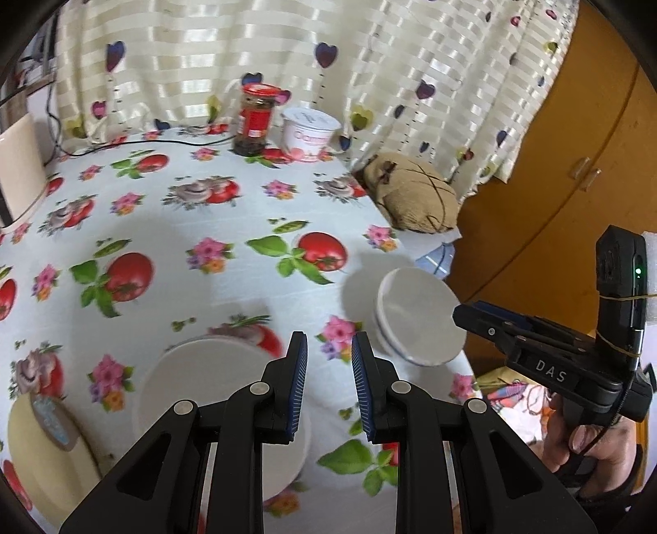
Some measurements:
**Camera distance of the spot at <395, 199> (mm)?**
Close to 607 mm.

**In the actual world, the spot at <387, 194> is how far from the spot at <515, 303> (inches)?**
Around 25.4 in, point to point.

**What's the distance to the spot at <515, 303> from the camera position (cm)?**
Roughly 74.6 cm.

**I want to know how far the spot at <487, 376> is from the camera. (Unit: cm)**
Its depth is about 75.4 cm.

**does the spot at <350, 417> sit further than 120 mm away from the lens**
Yep

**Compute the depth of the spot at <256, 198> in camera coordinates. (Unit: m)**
Depth: 0.351 m.

